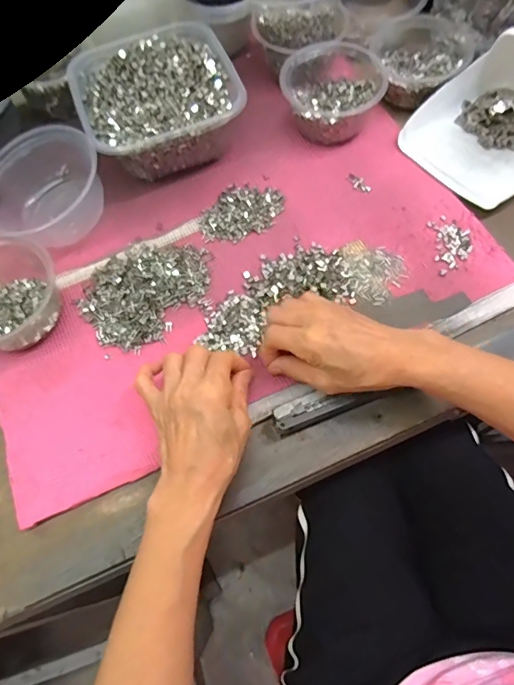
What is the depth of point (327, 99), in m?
0.497
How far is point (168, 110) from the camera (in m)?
0.491
